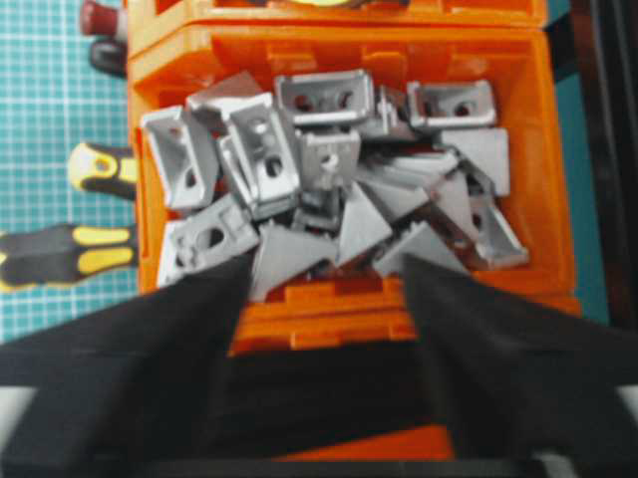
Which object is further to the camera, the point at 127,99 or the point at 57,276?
the point at 127,99

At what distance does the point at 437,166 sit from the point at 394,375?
88 mm

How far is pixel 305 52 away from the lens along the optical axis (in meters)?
0.243

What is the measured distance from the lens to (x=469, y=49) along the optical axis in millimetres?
255

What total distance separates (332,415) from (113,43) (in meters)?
0.218

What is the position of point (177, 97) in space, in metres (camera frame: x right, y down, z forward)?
(-0.057, -0.063, 0.268)

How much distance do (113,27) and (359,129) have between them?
15.6cm

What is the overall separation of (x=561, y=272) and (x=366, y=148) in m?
0.095

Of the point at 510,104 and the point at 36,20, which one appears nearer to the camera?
the point at 510,104

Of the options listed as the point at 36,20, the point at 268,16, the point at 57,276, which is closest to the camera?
the point at 268,16

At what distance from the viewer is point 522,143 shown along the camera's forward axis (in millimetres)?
270

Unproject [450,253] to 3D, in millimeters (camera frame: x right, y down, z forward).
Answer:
(52, 2, 248)

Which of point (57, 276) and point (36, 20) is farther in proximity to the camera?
point (36, 20)

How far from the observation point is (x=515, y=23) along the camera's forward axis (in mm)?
255

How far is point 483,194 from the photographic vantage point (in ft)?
0.930

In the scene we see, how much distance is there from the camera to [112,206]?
48.7cm

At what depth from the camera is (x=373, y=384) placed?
263mm

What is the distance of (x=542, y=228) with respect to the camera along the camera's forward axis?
261mm

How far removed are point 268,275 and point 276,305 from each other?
0.012 metres

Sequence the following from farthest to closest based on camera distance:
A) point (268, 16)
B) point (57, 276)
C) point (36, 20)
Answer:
point (36, 20)
point (57, 276)
point (268, 16)

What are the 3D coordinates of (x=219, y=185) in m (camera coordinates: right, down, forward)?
(-0.038, -0.025, 0.260)

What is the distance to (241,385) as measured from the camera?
0.243m

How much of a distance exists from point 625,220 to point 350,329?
4.11 inches
